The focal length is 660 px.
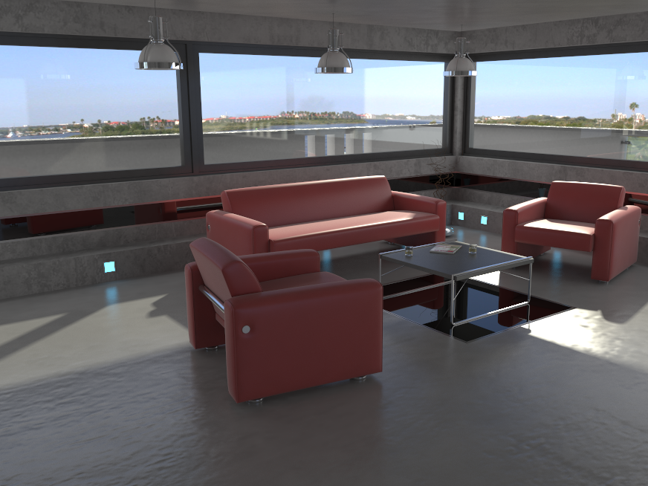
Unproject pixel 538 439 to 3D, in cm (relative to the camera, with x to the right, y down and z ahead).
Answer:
(118, 108, 360)

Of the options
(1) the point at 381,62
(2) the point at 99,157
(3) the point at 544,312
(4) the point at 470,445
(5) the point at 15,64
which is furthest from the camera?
(1) the point at 381,62

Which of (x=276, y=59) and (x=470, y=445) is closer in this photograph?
(x=470, y=445)

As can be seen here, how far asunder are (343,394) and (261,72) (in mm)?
4921

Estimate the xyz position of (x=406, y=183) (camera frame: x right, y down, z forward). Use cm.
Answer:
(118, -85, 945)

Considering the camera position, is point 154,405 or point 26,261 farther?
point 26,261

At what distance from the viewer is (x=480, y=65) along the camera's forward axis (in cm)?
958

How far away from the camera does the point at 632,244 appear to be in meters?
6.93

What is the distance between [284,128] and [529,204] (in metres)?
3.14

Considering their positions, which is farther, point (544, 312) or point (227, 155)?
point (227, 155)

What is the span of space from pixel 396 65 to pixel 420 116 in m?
0.86

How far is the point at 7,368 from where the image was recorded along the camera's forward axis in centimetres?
469

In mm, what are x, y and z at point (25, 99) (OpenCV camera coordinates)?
(-2925, -1412, 6551)

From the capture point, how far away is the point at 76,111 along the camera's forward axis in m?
6.84

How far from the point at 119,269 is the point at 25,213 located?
3.42 feet

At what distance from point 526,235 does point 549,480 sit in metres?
3.98

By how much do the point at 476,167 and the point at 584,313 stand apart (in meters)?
4.33

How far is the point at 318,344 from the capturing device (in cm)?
415

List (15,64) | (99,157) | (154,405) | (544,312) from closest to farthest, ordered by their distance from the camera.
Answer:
(154,405) < (544,312) < (15,64) < (99,157)

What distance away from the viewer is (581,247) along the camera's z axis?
21.4 ft

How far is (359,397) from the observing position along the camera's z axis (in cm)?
415

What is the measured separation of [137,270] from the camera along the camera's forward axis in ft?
23.0

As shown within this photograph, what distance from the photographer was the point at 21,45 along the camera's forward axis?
6.44 m
